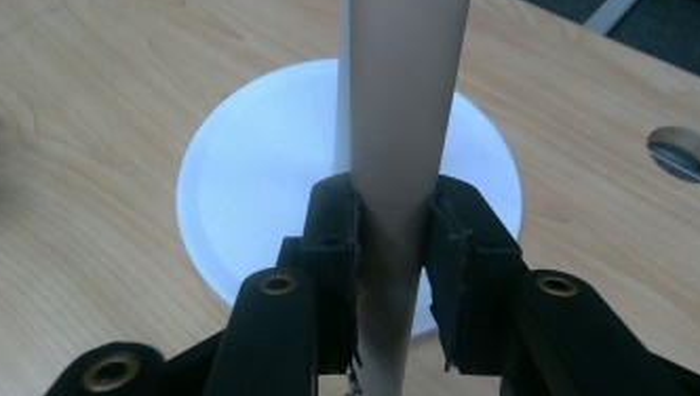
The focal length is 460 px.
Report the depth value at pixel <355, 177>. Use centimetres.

9 centimetres

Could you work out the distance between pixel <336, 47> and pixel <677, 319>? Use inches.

11 inches

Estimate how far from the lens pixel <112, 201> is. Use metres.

0.28 metres

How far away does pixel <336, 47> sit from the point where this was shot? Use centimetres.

37 centimetres

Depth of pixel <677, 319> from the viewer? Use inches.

10 inches

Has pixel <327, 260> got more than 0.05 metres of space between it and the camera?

yes

